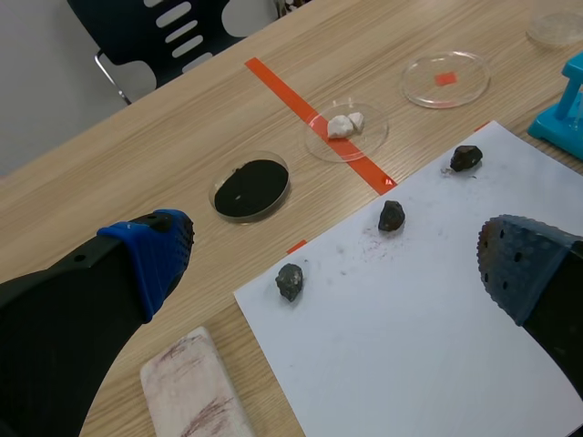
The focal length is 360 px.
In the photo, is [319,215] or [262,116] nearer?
[319,215]

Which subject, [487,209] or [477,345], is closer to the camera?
[477,345]

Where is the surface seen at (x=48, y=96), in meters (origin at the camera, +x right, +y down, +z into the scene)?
(-0.729, -0.384, 1.049)

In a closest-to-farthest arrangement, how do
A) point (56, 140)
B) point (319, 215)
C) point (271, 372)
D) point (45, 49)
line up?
1. point (271, 372)
2. point (319, 215)
3. point (45, 49)
4. point (56, 140)

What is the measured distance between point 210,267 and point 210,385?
111 mm

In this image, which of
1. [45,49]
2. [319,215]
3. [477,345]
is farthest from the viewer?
[45,49]

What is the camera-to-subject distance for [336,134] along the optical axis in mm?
382

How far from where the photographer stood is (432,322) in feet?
0.855

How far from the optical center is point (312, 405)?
0.250m

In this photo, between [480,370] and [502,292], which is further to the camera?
[480,370]

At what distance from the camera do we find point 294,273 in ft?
0.961

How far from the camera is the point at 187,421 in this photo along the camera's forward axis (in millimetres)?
251

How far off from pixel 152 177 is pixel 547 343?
42.8 cm

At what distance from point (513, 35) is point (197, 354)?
1.561 ft

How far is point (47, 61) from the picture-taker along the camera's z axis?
0.993m

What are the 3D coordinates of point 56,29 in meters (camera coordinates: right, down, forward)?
(-0.644, -0.531, 0.959)

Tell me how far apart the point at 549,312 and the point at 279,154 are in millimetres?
341

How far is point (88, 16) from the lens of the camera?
0.891 m

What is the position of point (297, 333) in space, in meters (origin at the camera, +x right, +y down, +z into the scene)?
(0.002, 0.085, 0.281)

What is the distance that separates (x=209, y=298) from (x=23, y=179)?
381 mm

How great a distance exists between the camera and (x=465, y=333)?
25.1cm

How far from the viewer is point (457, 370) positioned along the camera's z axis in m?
0.240

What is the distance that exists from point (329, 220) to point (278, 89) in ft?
0.737
